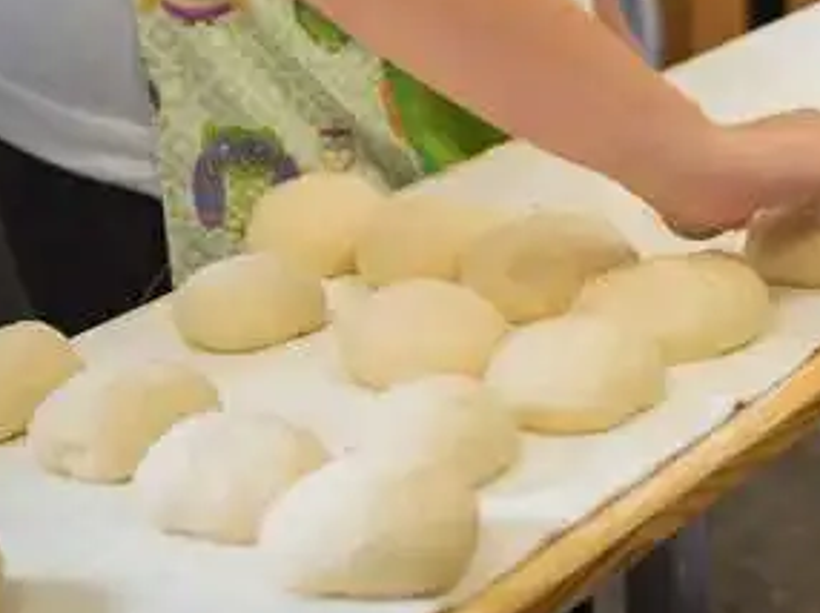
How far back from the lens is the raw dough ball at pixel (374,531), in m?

1.747 metres

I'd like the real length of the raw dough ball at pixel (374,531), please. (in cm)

11.2 centimetres

